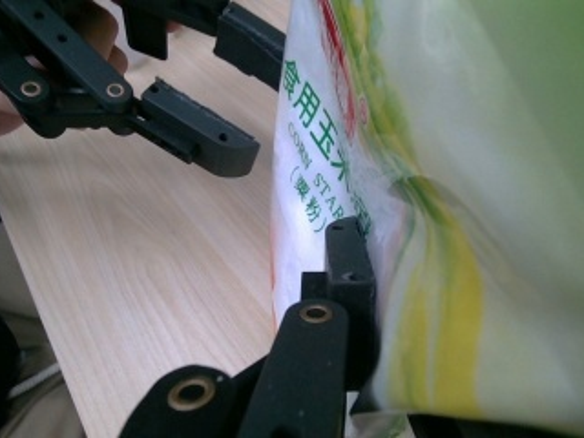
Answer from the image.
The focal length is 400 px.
- How long would a straight line from the point at 154,33 to the point at 292,336 be? [inches] A rough figure will do.
- 7 in.
- I want the one farther from the camera, the point at 154,33 or the point at 292,336.
- The point at 154,33.
- depth from camera for the point at 188,48
[inches] A rough figure will do.
- 14 in.
- Check whether the point at 199,294 lies at a greater depth than the point at 62,93.
- Yes.
- Tell me the distance between the camera and the point at 152,130. [inches] A rough figure will do.
- 5 in.
- Is the point at 2,385 more than 9.3 in from where the picture was taken?
- Yes.
